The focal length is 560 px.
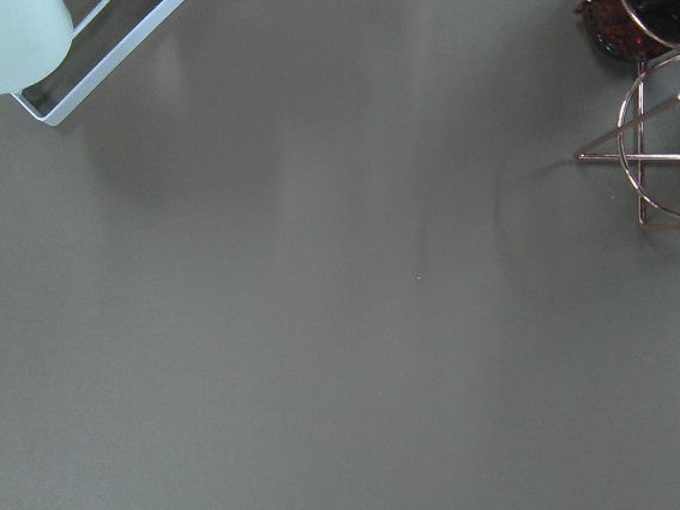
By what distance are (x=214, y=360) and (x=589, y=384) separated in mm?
232

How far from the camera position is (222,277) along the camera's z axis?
0.345 m

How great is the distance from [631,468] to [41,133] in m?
0.420

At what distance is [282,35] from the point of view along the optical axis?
0.349 metres

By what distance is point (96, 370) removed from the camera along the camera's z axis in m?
0.344

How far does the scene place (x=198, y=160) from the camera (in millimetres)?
347

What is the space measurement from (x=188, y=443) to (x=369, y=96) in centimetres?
24.1

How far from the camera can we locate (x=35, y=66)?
0.858ft

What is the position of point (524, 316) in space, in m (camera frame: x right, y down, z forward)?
(0.114, 0.038, 0.345)

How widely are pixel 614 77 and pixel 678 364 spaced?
18.3 cm

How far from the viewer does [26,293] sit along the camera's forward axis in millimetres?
345

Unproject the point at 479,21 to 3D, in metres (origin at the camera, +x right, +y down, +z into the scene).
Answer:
(0.087, -0.147, 0.349)

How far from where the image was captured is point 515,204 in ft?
1.136

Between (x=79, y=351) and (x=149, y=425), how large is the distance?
0.063m

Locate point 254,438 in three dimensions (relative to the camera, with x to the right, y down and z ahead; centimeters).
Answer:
(-5.2, 11.3, 34.3)

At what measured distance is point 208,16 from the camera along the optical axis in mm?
350

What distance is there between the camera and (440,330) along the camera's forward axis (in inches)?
13.56

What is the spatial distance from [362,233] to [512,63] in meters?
0.142
